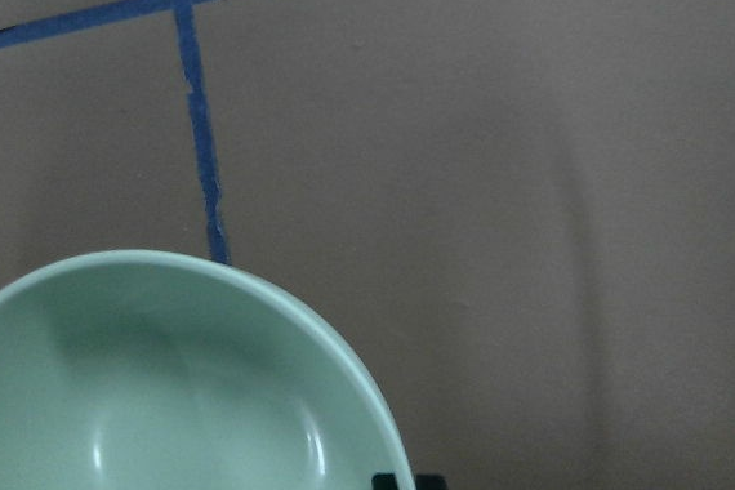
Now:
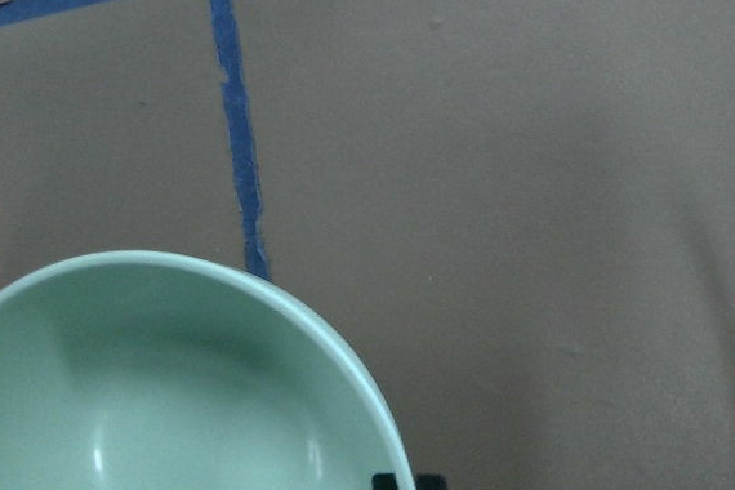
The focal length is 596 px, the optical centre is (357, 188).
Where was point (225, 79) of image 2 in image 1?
[190, 91]
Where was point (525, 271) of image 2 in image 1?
[427, 241]
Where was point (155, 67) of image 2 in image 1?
[133, 81]
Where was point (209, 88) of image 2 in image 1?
[177, 98]
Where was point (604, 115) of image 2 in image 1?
[487, 118]
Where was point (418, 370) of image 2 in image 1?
[345, 321]
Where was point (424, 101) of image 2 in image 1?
[349, 108]
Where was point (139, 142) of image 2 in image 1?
[121, 142]
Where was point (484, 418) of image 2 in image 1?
[396, 357]
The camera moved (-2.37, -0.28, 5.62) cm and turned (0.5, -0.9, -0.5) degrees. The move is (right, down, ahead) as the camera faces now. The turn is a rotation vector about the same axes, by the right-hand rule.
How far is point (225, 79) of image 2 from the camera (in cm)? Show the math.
Same point in image 1: (190, 91)
Lens distortion: small
Without the rotation = (190, 91) rotated by (-0.5, 0.9, 0.5) degrees = (201, 95)
Parallax in x = 201 - 225 = -24 px
Pixels from centre = 201 - 357 = -156 px
Depth = (focal length * move right - pixels from centre * move ahead) / parallax = (596 * (-2.37) - (-156) * 5.62) / (-24) = (-1412.52 - (-876.72)) / (-24) = -535.8 / (-24) = 22.3 cm
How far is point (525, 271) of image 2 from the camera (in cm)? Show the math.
Same point in image 1: (427, 241)
Lens distortion: small
Without the rotation = (427, 241) rotated by (-0.5, 0.9, 0.5) degrees = (436, 247)
Parallax in x = 436 - 525 = -89 px
Pixels from centre = 436 - 357 = 79 px
Depth = (focal length * move right - pixels from centre * move ahead) / parallax = (596 * (-2.37) - 79 * 5.62) / (-89) = (-1412.52 - 443.98) / (-89) = -1856.5 / (-89) = 20.9 cm
